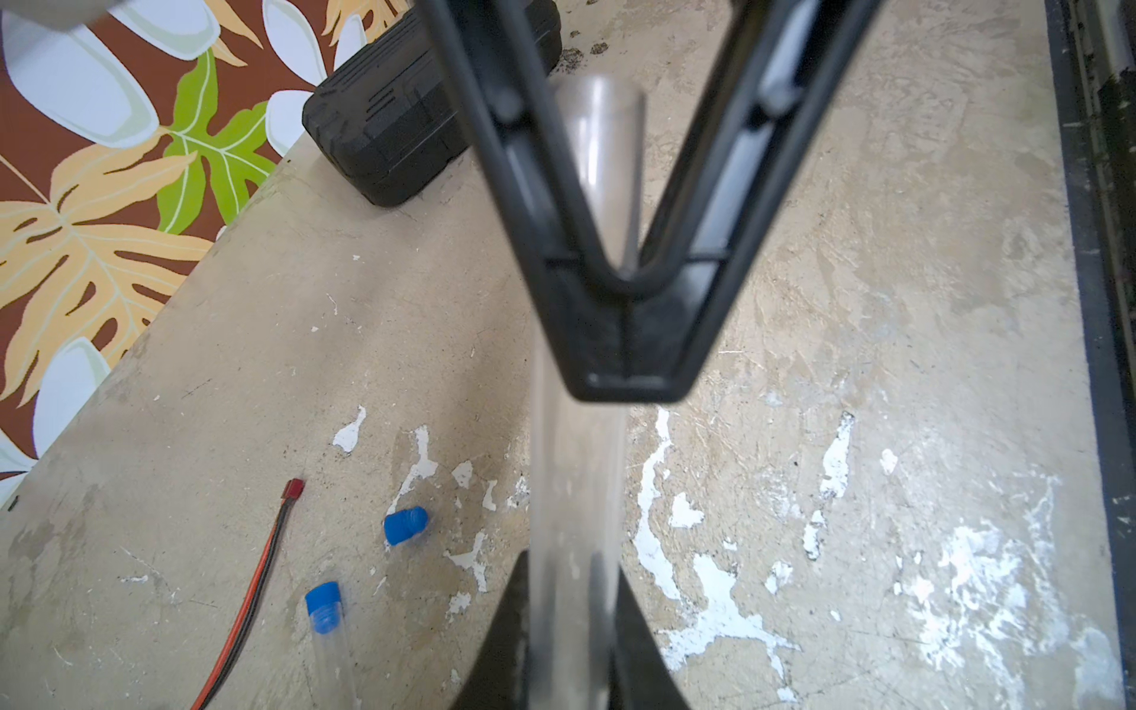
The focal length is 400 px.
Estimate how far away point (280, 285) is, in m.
0.378
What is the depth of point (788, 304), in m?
0.232
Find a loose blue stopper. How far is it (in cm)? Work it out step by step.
Position in the image: (406, 525)
Endpoints: (384, 533), (428, 518)
Apparent span = √((428 - 384)² + (533 - 518)²) = 46 px
Real span ≈ 2.5 cm
Depth = focal length · real span / apparent span = 400 · 2.5 / 46 = 21.7 cm
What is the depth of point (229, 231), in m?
0.452
